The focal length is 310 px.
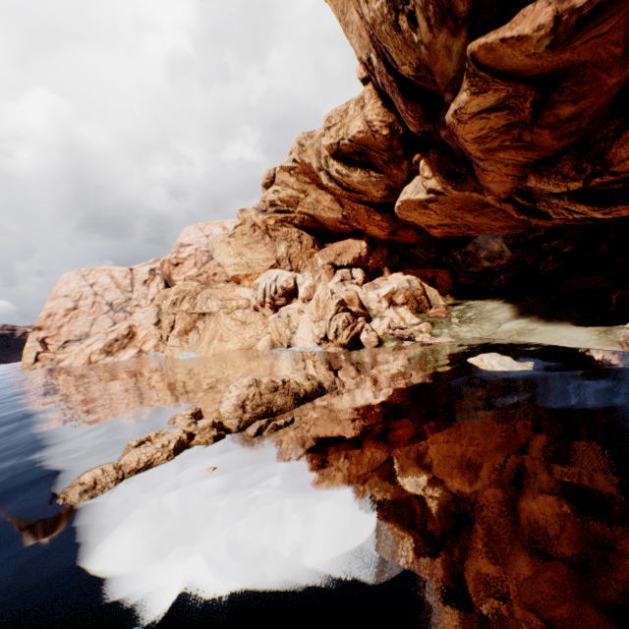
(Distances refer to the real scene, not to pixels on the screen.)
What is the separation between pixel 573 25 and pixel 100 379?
58.7 metres

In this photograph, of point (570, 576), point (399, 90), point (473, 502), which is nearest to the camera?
point (570, 576)

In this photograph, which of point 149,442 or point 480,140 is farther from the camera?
point 480,140

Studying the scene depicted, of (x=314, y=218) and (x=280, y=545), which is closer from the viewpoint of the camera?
(x=280, y=545)

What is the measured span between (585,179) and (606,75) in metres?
7.45

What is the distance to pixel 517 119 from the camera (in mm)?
20734

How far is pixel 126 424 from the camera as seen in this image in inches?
918

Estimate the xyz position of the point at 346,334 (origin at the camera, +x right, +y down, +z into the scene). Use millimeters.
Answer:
(3872, 2442, 38125)

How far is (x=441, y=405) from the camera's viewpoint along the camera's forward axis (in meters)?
18.0

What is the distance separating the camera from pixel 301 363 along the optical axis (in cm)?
3622

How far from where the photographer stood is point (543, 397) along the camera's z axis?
1698cm

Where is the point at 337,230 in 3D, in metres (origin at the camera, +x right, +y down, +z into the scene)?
(4.25, -15.45, 57.81)

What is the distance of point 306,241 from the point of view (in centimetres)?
5834

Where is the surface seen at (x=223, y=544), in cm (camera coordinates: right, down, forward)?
(-280, 710, 969)

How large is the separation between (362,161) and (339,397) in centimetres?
3009

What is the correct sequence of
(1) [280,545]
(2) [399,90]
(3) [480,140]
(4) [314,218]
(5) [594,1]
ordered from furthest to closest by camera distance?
1. (4) [314,218]
2. (2) [399,90]
3. (3) [480,140]
4. (5) [594,1]
5. (1) [280,545]

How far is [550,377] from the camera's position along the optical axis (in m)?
19.8

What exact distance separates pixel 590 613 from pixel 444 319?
38.5 metres

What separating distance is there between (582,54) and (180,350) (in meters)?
63.0

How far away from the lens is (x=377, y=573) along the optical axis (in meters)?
7.96

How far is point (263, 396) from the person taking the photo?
66.0 feet

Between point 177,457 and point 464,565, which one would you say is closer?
point 464,565

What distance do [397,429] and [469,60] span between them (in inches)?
807
